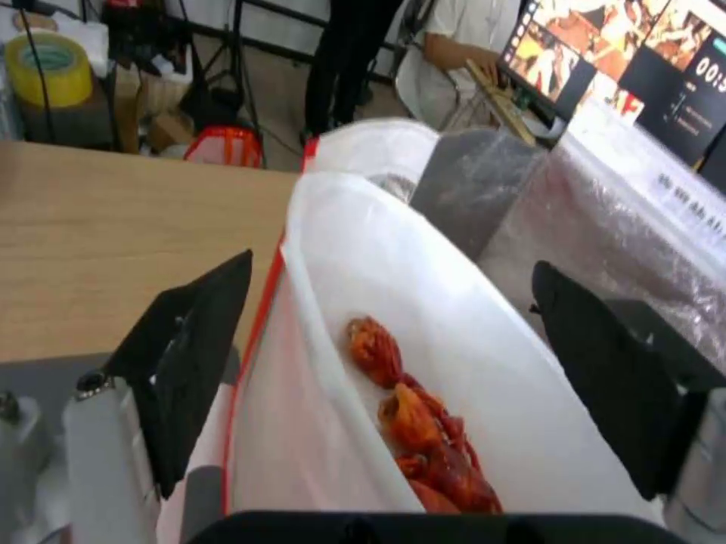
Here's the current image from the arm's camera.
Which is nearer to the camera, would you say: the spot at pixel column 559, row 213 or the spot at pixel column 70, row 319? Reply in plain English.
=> That's the spot at pixel column 559, row 213.
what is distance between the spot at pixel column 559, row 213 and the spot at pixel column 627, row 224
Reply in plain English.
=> It comes to 4.1 centimeters.
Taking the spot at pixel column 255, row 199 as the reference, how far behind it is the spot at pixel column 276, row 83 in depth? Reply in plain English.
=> Roughly 184.6 centimeters.
